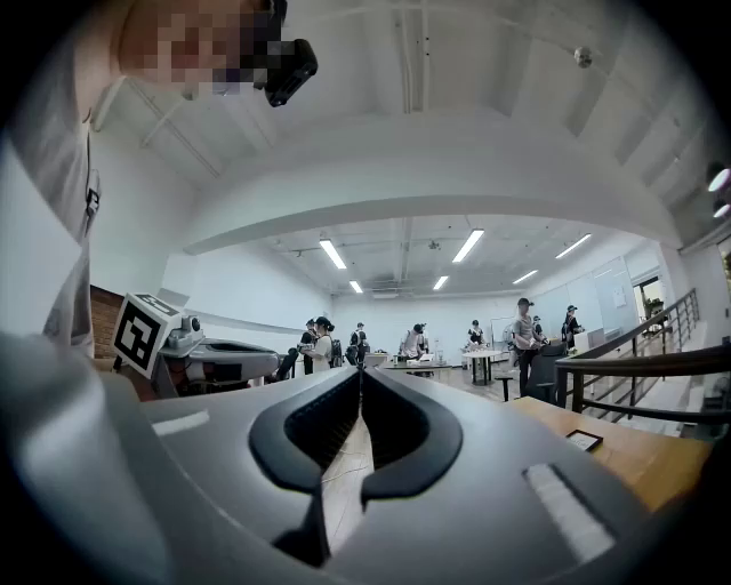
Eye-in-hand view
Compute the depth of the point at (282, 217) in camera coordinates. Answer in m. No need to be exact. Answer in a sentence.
From where the picture was taken, the point at (282, 217) is about 1.3 m away.

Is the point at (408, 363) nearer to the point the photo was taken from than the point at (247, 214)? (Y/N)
N.

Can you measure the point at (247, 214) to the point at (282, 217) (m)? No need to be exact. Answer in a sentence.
The direct distance between the point at (247, 214) and the point at (282, 217) works out to 0.5 m.

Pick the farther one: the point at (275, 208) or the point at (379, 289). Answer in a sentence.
Measured from the camera, the farther of the point at (275, 208) and the point at (379, 289) is the point at (379, 289).

